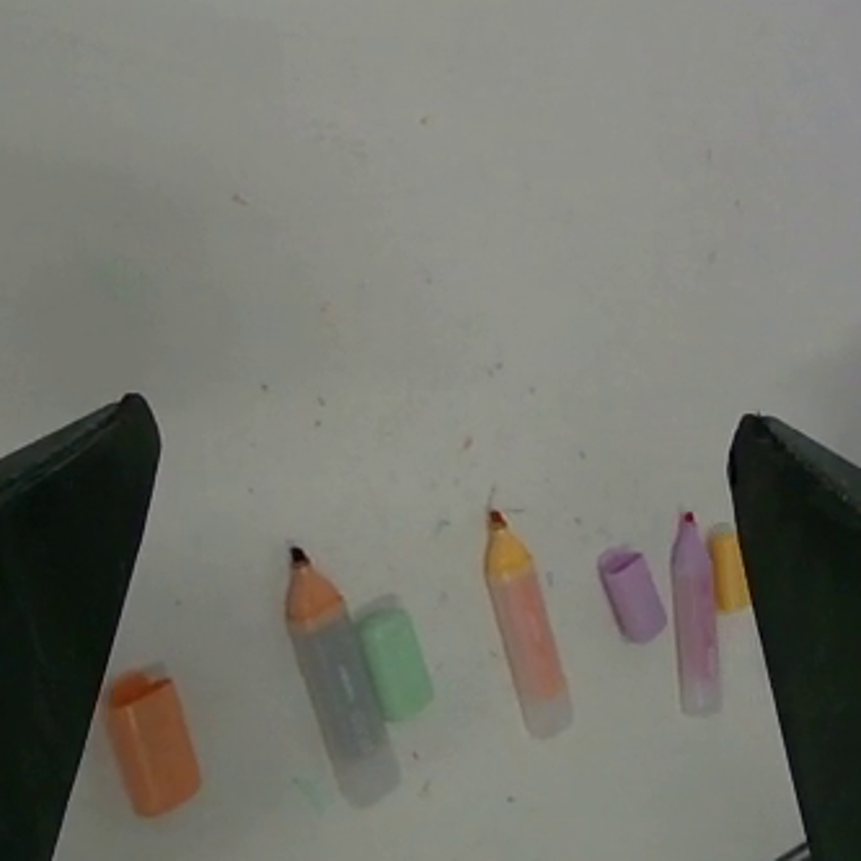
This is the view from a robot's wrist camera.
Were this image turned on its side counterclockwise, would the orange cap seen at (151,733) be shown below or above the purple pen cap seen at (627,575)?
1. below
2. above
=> 1.
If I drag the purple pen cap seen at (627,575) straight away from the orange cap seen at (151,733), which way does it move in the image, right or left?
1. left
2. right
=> 2.
